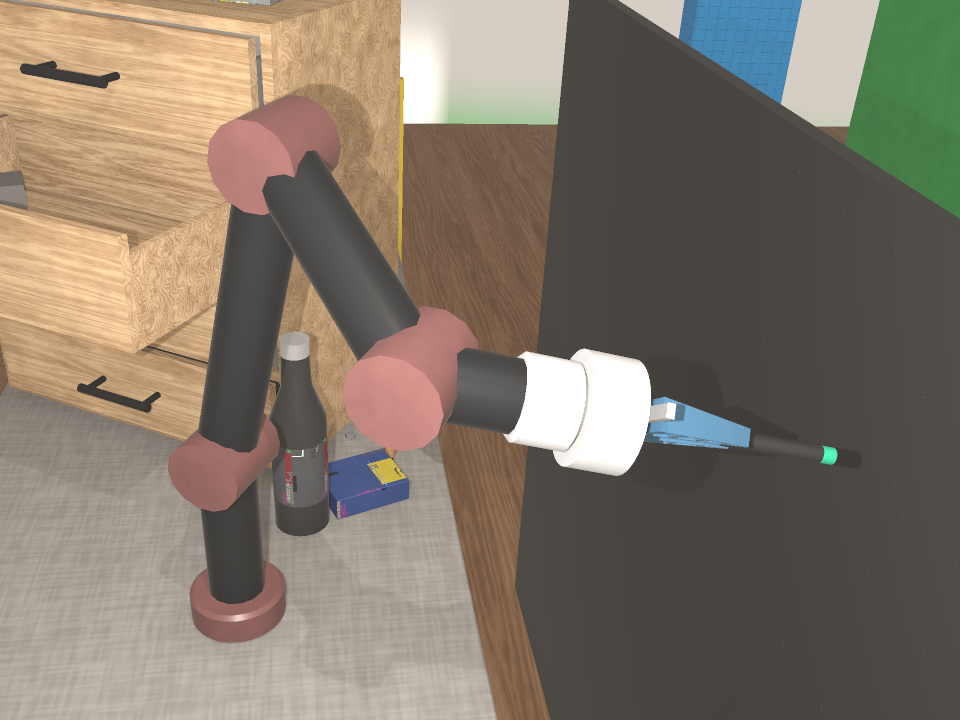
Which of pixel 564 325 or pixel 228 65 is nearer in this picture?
pixel 228 65

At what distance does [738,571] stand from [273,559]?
0.501m

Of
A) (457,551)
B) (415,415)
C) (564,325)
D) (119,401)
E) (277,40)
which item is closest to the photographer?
(415,415)

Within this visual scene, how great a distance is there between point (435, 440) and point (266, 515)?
0.247 m

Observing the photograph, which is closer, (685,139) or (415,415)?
(415,415)

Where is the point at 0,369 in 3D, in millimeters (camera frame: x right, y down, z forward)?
(-1507, 30, 3055)

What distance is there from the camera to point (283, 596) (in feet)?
3.124

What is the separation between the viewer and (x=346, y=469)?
3.724ft

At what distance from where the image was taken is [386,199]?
1222 millimetres

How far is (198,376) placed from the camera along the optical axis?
1.136m

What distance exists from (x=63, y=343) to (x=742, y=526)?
0.837 m

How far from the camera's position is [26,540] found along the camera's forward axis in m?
1.040

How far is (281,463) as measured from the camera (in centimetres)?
102.6

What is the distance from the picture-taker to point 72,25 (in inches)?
38.71

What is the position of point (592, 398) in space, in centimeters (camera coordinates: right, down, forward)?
(7.4, 2.5, 63.6)

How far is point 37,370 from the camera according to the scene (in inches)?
49.05

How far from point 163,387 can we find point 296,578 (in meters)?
0.313
